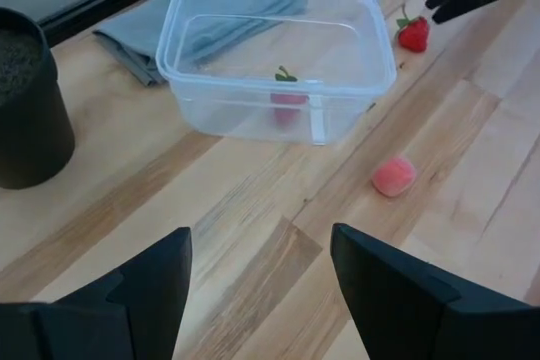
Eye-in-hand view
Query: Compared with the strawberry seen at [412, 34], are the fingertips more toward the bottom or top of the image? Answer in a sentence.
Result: The fingertips are nearer the bottom of the image than the strawberry seen at [412, 34].
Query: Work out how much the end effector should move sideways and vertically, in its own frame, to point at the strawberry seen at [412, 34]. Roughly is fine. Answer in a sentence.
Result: To center the strawberry seen at [412, 34] on the tool axis, the gripper moves 19 cm right and 9 cm up.
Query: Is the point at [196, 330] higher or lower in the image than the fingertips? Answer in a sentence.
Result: In the image, the point at [196, 330] appears lower than the fingertips.
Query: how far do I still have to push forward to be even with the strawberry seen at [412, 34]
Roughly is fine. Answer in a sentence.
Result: Moving straight along its axis, the tool tip reaches the level of the strawberry seen at [412, 34] after 29 cm.
